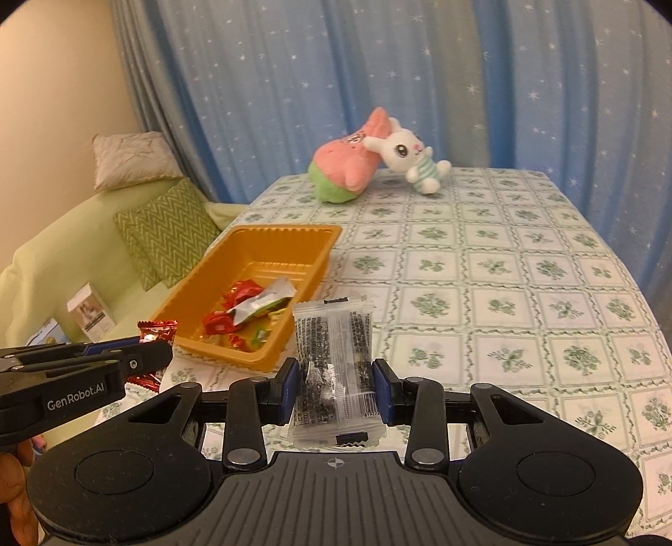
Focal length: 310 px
How far does point (516, 180) sit from point (443, 195) (centimetres)? Just the number. Answer: 23.2
Point (192, 345) and point (329, 86): which of them is farther from the lens? Answer: point (329, 86)
Which sits closer to the camera, point (443, 195) or point (229, 77), in this frame? Answer: point (443, 195)
If I'm looking through this camera, how far away is point (212, 275) (centimetres)? Just the number. Answer: 49.5
Camera distance of point (211, 371) (centimetres)? Just the number. Answer: 38.9
Distance between point (229, 77) and point (192, 345) please
Answer in centimetres. Just the number. Answer: 118.5
What is the depth value of point (516, 180) (centimetres)? Just the number. Answer: 67.0
